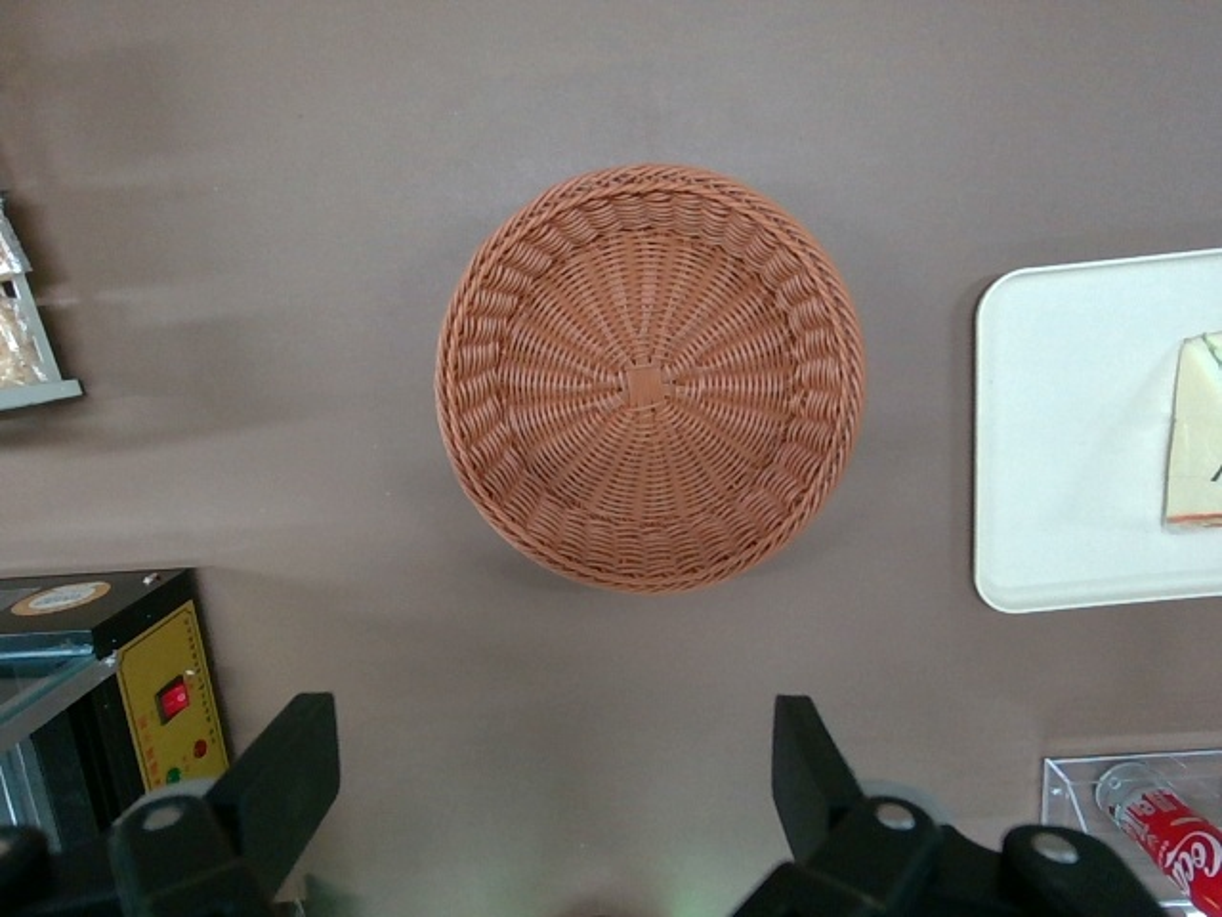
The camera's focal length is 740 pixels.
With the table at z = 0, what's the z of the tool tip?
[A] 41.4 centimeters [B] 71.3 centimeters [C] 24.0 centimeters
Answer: A
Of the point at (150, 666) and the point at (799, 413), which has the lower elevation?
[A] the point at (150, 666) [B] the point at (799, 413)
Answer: B
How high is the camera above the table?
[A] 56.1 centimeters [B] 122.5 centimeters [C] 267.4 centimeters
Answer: A
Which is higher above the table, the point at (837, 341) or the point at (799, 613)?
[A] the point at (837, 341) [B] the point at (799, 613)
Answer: A
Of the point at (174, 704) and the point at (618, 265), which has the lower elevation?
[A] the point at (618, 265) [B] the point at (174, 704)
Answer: A
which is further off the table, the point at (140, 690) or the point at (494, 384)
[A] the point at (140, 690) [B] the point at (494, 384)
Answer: A
